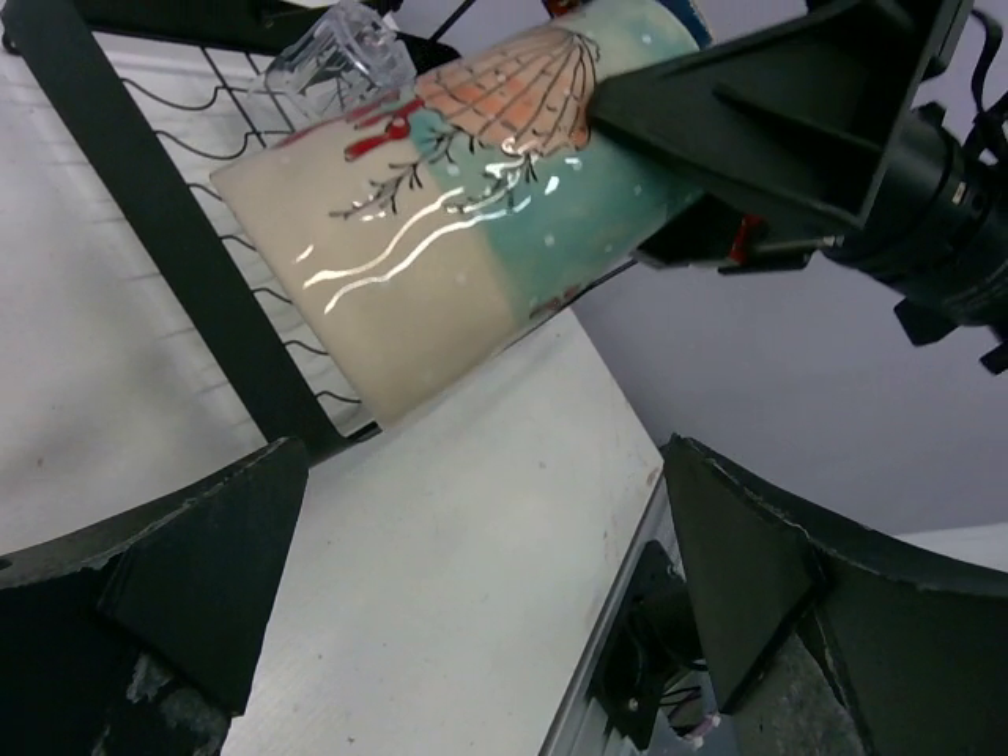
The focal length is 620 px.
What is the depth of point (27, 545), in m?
0.245
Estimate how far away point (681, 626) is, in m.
0.499
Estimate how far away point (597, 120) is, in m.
0.169
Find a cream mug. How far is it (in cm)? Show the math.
Pixel: (429, 221)
Edges: (436, 69), (581, 287)
Size in the image = √((581 − 436)² + (287 − 69)²) = 262 px
Physical size ≈ 7.4 cm
Distance = focal length × physical size ÷ size in the image = 620 × 7.4 ÷ 262 = 17.5 cm
